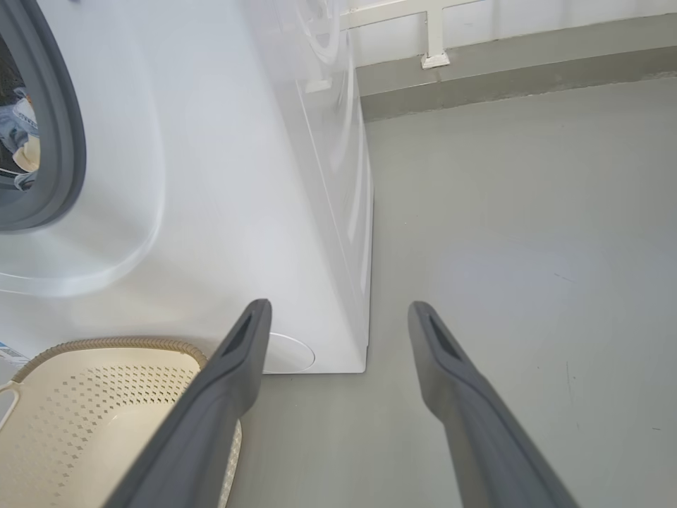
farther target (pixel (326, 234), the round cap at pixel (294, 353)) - The round cap at pixel (294, 353).
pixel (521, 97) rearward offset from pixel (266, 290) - 19.9 in.
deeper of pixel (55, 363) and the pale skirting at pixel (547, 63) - The pale skirting at pixel (547, 63).
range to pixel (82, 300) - 13.9 in.
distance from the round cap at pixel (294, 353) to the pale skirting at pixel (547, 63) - 33.1 in.
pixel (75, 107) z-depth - 8.5 in.
